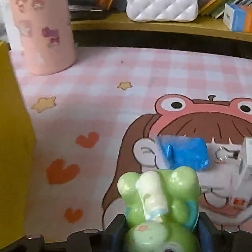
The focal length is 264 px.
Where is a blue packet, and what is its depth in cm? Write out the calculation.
Position in the image: (185, 152)
Edge pixels: (159, 151), (208, 154)
Span in pixels = √((208 − 159)² + (154 − 151)²) = 49 px
Actual span ≈ 4.4 cm
Distance = focal length × actual span / span in pixels = 264 × 4.4 / 49 = 23.7 cm
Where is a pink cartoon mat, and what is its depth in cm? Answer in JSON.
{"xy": [197, 82], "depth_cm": 36.5}
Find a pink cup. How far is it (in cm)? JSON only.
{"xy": [41, 18], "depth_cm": 31.0}
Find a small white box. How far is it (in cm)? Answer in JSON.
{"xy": [251, 173], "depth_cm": 19.2}
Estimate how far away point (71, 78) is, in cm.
36.7
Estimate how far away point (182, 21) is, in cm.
43.6
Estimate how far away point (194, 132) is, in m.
0.290
